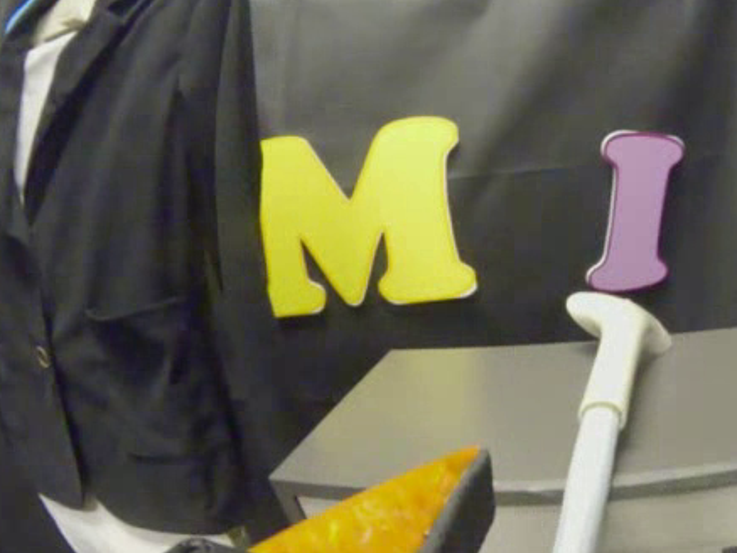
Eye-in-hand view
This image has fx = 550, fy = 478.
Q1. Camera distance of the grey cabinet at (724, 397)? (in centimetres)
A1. Looks like 37.9 cm.

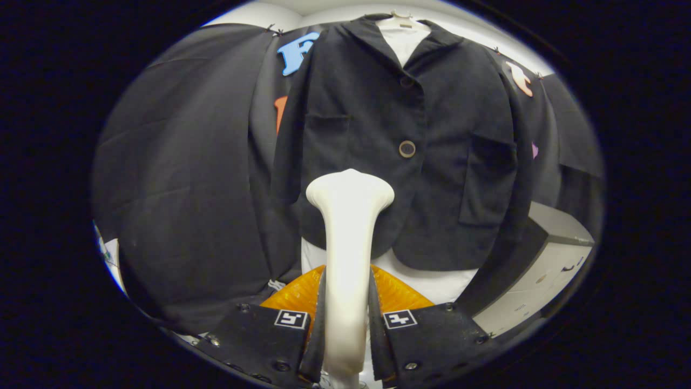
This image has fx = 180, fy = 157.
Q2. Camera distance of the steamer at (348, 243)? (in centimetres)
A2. Looks like 12.6 cm.

